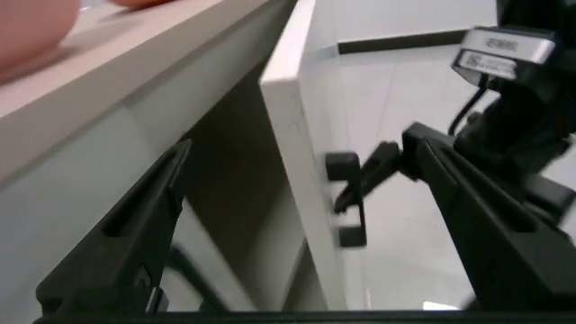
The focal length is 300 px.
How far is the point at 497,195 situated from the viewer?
88 mm

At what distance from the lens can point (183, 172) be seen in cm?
10.8

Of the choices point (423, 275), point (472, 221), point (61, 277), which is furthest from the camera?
point (423, 275)

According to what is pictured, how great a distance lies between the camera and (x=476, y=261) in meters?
0.088

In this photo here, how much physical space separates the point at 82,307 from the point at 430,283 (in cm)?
87.8

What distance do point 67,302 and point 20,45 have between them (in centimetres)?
18.4

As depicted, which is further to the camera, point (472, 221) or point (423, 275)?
point (423, 275)

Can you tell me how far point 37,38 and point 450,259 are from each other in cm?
91.5

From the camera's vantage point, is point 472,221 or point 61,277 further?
point 472,221

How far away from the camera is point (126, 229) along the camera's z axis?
8.1 centimetres

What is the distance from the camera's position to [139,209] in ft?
0.286

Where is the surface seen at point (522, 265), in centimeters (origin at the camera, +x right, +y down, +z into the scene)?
(5.7, 2.4, 7.0)

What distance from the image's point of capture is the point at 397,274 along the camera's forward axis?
800 millimetres

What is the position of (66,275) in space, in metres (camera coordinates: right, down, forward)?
(-0.051, 0.025, 0.067)

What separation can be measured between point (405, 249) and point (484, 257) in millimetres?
820

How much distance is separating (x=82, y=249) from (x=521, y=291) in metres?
0.109

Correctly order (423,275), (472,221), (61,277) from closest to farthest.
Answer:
1. (61,277)
2. (472,221)
3. (423,275)

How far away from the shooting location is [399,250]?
837mm

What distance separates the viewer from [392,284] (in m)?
0.786

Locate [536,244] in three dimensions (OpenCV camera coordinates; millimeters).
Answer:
(62, 20, 72)

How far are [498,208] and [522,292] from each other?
0.079 feet

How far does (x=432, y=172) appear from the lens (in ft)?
0.371
